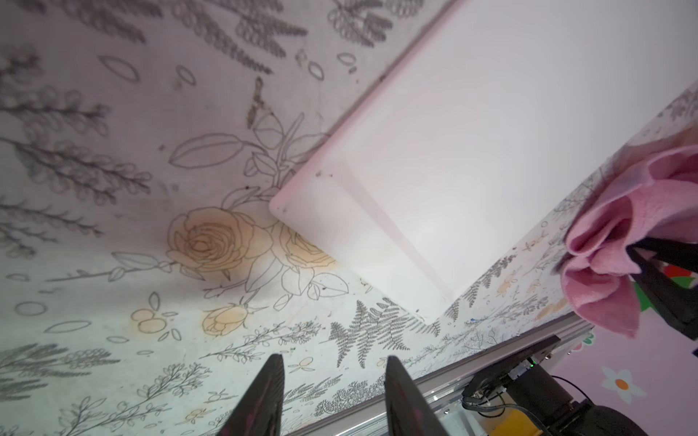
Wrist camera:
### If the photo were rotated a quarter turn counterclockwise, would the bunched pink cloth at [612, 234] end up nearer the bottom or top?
top

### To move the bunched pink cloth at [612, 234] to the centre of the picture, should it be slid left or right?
left

